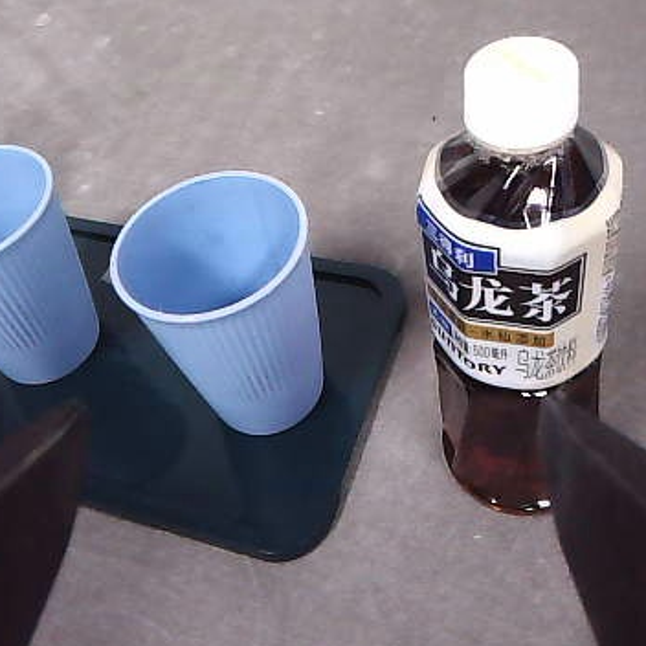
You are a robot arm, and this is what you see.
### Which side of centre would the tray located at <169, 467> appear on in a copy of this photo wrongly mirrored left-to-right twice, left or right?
left

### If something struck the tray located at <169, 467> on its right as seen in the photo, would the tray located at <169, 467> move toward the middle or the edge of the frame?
the edge

